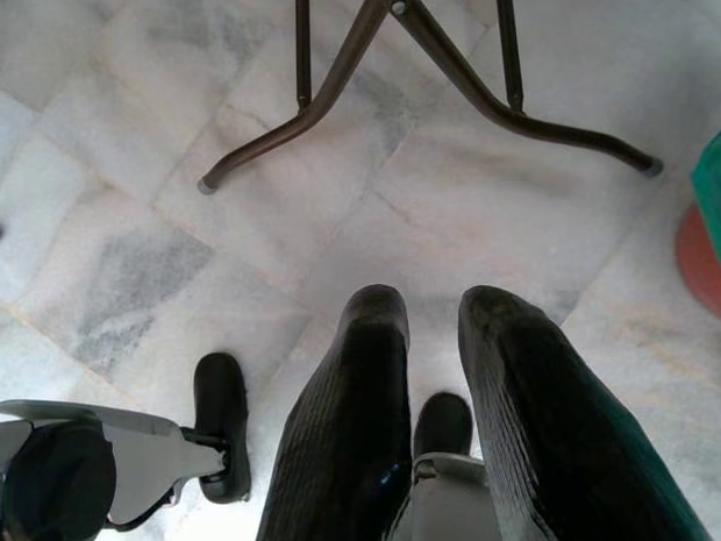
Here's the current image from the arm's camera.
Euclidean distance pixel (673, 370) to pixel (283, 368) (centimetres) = 51.6
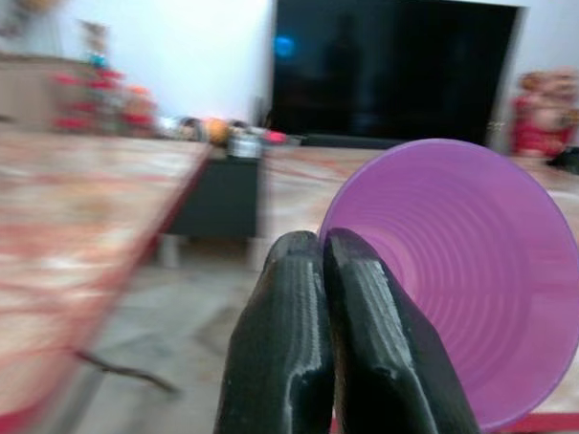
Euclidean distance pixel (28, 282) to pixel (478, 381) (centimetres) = 39.4
